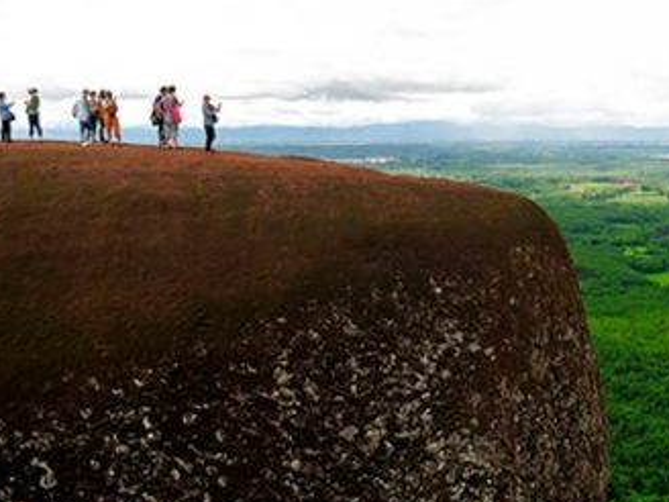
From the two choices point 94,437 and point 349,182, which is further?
point 349,182

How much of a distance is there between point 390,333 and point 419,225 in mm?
2262

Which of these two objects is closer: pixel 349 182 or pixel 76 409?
pixel 76 409

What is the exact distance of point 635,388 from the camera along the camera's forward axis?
243 ft

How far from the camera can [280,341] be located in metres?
13.4

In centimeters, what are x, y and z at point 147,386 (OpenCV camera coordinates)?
(-250, 185, 1303)

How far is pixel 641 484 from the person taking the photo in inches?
2167

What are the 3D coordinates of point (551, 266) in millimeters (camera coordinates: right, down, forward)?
(3784, 266, 16236)

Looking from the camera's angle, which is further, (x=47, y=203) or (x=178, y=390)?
(x=47, y=203)

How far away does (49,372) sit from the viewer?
1321 centimetres

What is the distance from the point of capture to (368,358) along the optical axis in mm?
13424

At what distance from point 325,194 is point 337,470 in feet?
16.1

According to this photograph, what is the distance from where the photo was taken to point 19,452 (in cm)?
1269

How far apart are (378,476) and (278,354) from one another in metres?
2.20

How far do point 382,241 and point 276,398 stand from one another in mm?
3171

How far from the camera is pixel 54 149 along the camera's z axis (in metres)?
18.5

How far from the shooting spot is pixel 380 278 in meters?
14.2

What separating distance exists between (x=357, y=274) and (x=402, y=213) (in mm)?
1727

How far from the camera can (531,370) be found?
1463cm

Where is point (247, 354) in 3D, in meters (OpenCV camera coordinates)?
(-1.18, 1.44, 13.26)

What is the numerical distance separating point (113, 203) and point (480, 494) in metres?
7.34
